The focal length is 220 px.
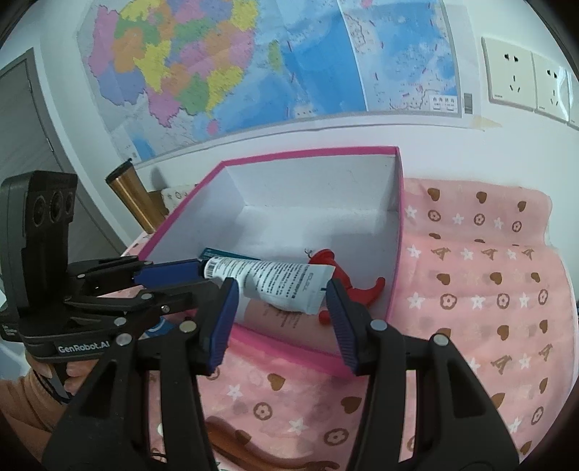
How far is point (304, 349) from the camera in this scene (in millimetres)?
115

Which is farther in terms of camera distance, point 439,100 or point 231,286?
point 439,100

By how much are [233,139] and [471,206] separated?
40.9 centimetres

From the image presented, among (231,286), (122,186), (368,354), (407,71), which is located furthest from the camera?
(122,186)

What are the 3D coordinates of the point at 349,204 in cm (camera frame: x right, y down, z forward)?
(10.5, -3.6, 32.9)

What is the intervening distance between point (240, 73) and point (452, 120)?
30.9cm

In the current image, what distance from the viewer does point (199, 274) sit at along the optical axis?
171 mm

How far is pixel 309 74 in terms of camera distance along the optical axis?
0.243 metres

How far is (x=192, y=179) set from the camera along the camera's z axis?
0.516m

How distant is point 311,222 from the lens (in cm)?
34.5

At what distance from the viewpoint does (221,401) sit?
0.182m

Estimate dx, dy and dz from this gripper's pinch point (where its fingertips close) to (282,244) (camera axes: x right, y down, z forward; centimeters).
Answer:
(0.0, -1.1, 20.1)

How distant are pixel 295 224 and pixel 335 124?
165 mm

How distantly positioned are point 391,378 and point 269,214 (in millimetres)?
357

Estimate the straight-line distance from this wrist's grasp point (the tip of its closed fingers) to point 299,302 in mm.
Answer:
15

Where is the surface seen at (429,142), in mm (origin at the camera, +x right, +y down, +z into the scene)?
(199, -114, 234)

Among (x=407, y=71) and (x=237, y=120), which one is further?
(x=237, y=120)

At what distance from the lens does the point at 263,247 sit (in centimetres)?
34.0

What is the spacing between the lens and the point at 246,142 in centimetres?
37.4

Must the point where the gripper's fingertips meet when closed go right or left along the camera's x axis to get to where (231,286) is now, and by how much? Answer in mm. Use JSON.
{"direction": "left", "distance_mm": 26}

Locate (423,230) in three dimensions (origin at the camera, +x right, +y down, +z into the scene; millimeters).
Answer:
(203, 4, 272)

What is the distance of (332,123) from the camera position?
0.284 m

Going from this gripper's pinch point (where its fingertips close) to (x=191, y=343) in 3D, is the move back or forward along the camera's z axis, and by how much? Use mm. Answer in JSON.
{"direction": "back", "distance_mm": 61}

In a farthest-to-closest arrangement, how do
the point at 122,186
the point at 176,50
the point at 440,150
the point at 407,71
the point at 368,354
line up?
1. the point at 122,186
2. the point at 176,50
3. the point at 440,150
4. the point at 407,71
5. the point at 368,354

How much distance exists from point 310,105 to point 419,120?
0.496 feet

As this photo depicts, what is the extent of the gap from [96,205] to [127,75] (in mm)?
1116

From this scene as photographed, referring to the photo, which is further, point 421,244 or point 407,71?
point 421,244
